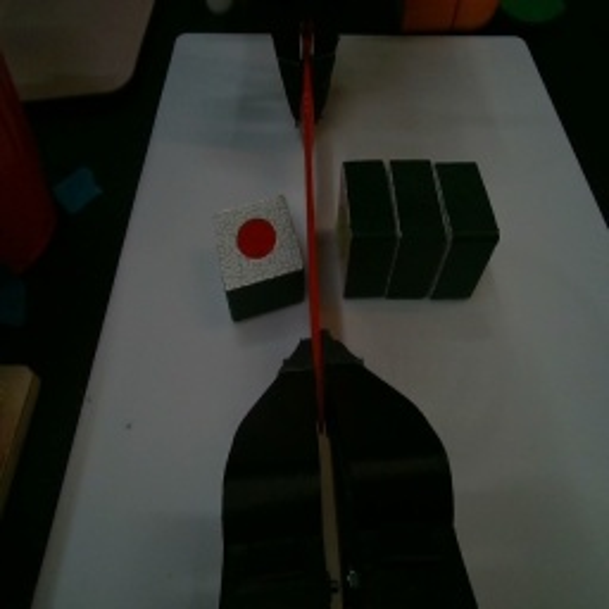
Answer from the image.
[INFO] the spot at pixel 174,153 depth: 21.9 centimetres
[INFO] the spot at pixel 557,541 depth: 13.8 centimetres
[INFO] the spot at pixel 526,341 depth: 17.1 centimetres
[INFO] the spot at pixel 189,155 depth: 21.8 centimetres
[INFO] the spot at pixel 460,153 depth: 22.2 centimetres
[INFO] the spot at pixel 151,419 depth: 15.3 centimetres
